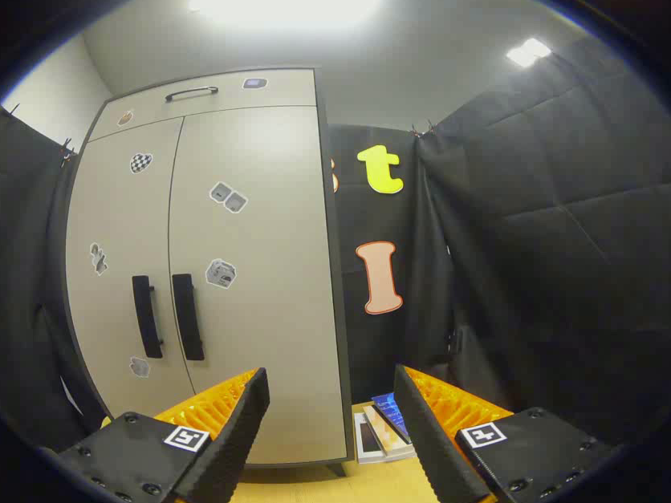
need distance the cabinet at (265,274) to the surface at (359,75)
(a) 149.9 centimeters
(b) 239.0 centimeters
a
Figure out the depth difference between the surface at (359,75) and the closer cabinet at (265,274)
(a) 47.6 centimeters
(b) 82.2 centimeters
b
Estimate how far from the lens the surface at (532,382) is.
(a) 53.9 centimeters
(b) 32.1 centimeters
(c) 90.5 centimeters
a
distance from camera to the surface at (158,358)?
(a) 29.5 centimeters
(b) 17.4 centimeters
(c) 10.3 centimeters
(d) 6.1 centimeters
a
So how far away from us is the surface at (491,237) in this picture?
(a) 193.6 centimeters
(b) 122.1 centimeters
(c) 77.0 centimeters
c
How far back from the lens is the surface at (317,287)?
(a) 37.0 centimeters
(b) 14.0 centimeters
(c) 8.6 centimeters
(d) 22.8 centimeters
a
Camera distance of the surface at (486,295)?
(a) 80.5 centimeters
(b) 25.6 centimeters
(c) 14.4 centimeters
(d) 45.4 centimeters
a
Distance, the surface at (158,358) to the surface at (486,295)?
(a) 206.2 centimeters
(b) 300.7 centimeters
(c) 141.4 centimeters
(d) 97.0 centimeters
d
